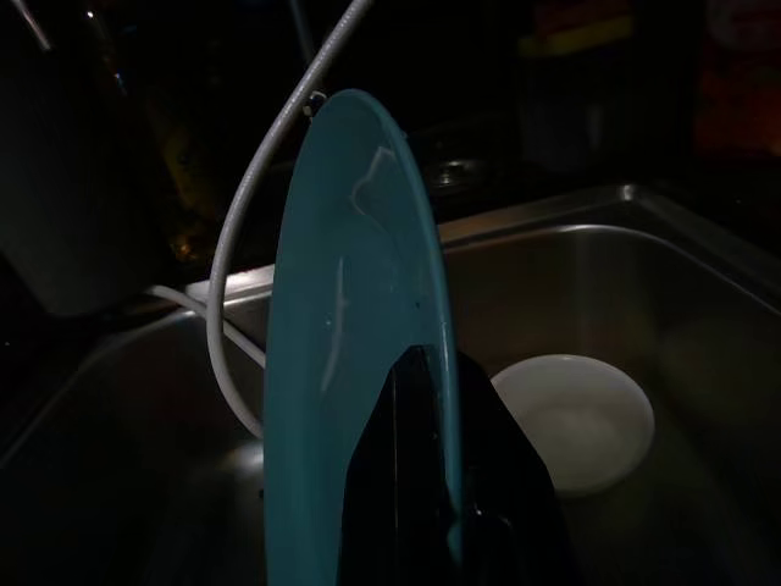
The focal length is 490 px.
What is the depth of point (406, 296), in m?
0.128
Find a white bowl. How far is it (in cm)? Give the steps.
Pixel: (574, 421)
Endpoints: (548, 355), (622, 477)
Size in the image = √((622 - 548)² + (477 - 355)²) = 143 px
Real size ≈ 12.8 cm
Depth = focal length × real size / size in the image = 490 × 12.8 / 143 = 43.9 cm
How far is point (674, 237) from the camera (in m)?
0.385
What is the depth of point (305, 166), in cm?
17.9
